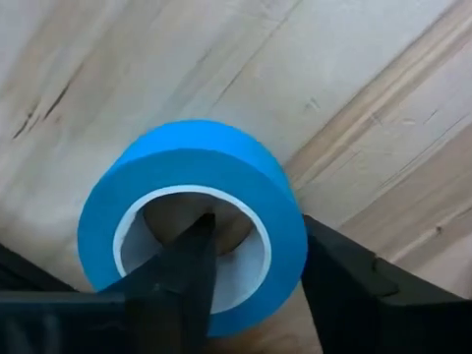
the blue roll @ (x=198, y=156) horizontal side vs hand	left
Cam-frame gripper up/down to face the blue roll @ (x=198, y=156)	up
